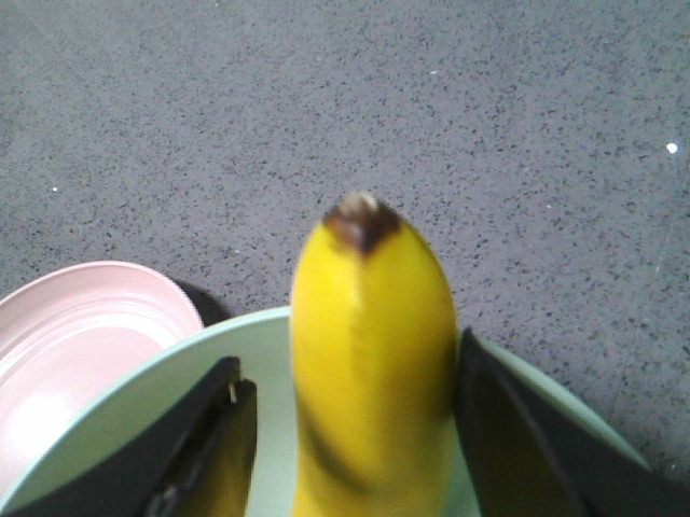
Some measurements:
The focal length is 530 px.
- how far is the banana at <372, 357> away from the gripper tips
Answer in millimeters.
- ~14 mm
